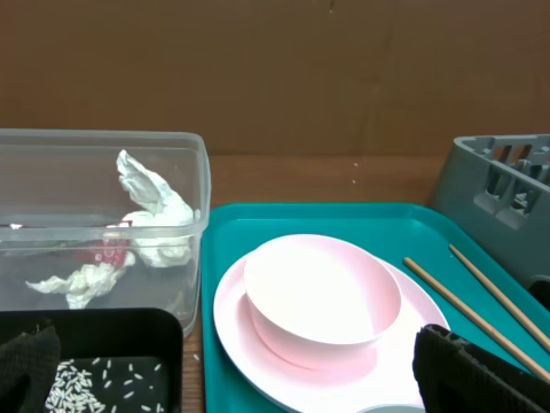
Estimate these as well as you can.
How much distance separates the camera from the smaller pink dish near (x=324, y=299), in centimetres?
The depth is 31.4 cm.
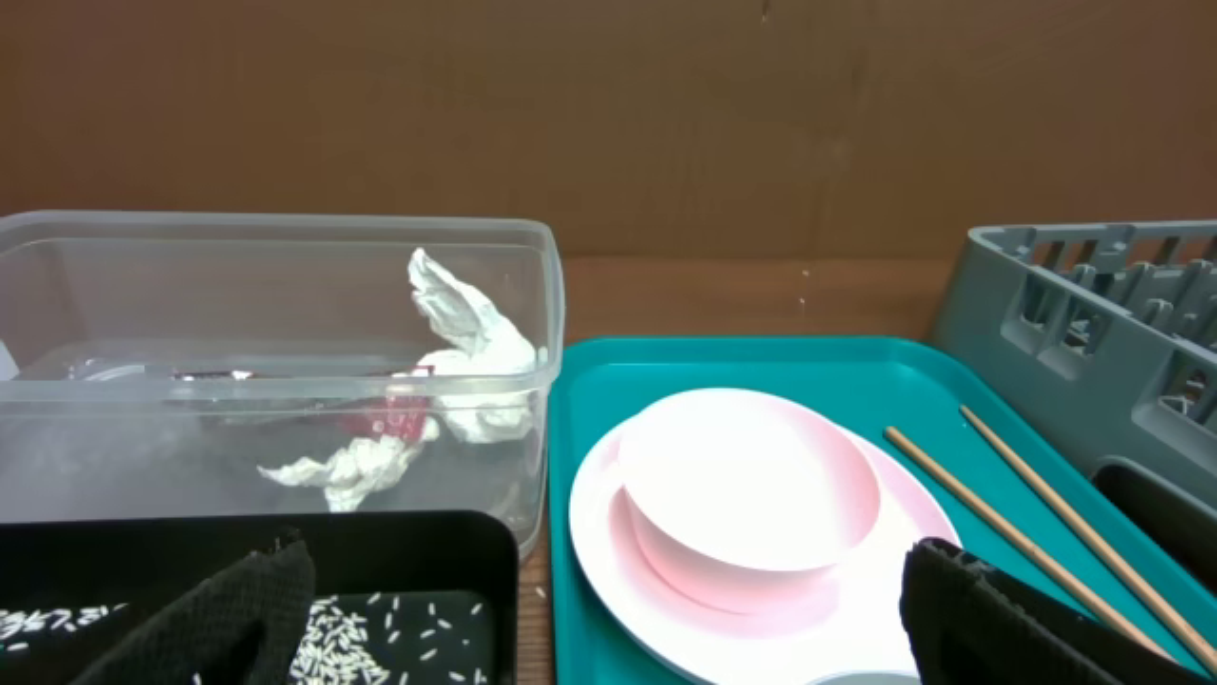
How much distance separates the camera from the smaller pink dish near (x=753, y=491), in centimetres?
The depth is 30.4 cm.
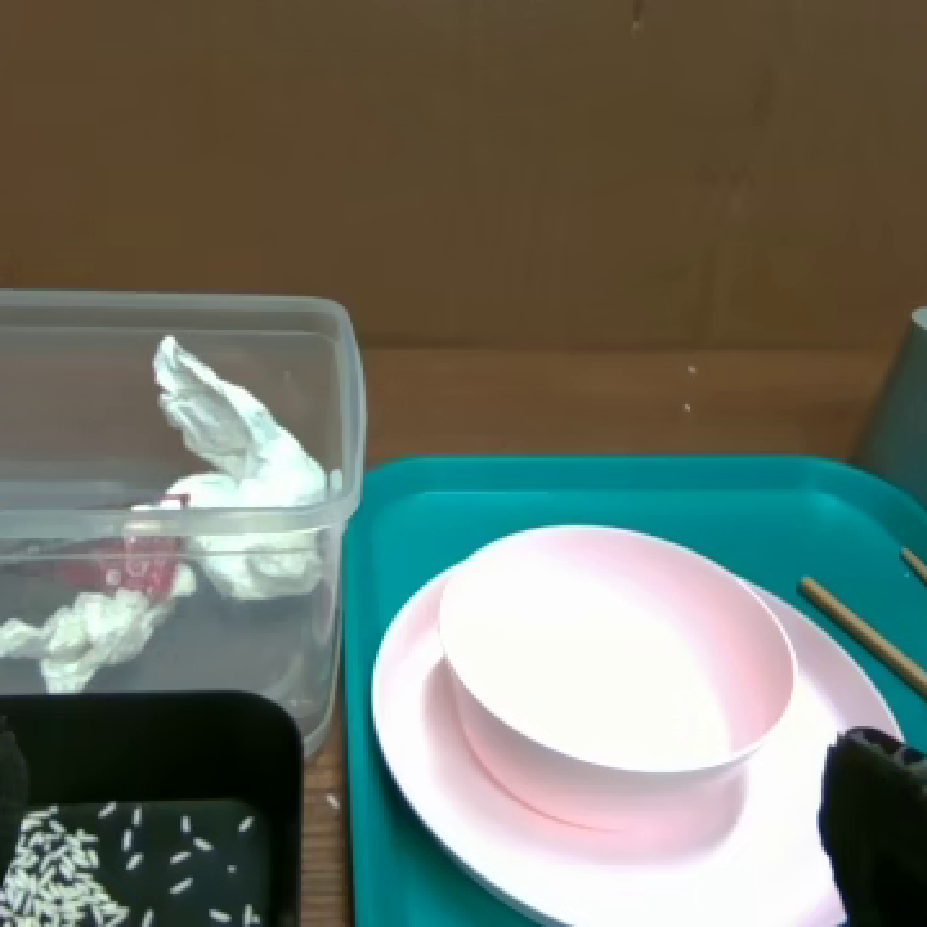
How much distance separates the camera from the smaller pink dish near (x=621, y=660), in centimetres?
The depth is 32.0 cm.
